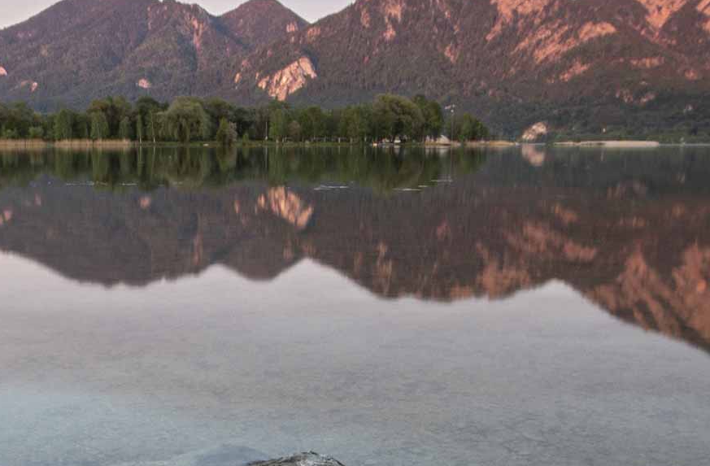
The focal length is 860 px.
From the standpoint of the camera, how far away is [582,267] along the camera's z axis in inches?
1167

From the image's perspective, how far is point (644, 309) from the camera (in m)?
23.4

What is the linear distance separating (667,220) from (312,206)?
1850 centimetres

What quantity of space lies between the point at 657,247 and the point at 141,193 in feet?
110

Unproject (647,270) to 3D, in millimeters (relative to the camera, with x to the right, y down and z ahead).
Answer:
(9235, 1213, 29194)

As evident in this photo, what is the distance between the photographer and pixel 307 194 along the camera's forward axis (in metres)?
58.8

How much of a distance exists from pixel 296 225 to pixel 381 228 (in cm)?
396

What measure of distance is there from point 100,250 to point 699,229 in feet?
87.9

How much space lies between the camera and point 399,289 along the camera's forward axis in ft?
82.8

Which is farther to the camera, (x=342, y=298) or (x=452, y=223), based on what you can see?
(x=452, y=223)

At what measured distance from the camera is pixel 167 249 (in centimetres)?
3186

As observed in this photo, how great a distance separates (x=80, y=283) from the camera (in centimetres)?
2483

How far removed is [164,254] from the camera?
30.7m

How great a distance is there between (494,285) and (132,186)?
138ft

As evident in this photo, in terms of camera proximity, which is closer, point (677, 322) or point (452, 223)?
point (677, 322)

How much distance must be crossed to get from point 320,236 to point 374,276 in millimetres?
9736

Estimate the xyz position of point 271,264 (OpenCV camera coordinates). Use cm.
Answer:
(-290, 108, 2900)

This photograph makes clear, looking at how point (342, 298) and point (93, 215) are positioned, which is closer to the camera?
point (342, 298)

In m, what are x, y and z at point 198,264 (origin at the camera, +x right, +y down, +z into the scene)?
(-5.36, 1.08, 28.66)

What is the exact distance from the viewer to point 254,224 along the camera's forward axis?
40381 millimetres

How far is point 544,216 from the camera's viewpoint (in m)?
47.0
